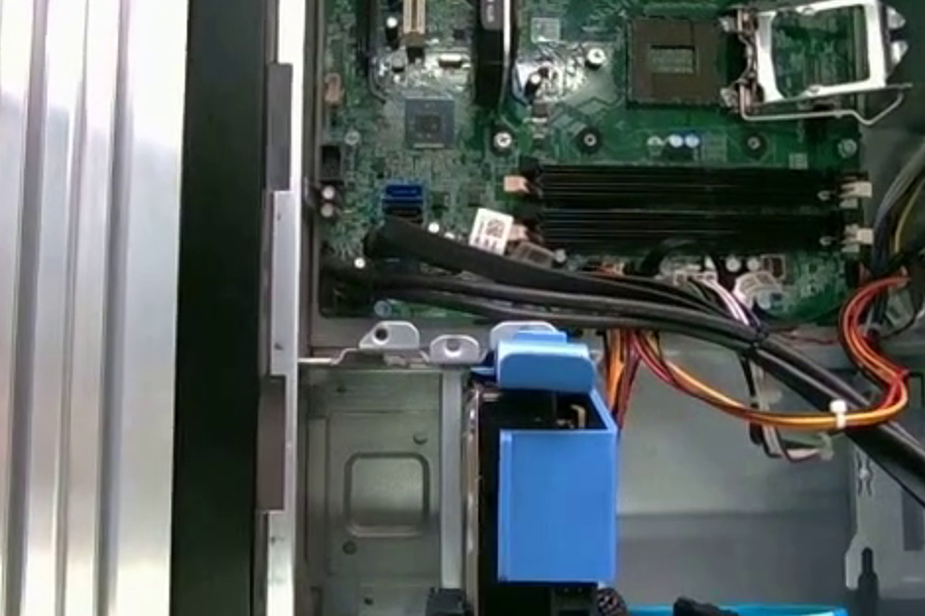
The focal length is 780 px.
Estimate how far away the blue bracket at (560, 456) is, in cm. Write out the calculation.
Actual span ≈ 1.9 cm
Endpoints: (498, 458), (614, 456)
Apparent span = √((614 − 498)² + (458 − 456)²) = 116 px
Depth = focal length × actual span / apparent span = 780 × 1.9 / 116 = 12.8 cm
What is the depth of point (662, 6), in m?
0.35
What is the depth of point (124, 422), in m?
0.34
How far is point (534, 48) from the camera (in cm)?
35.0
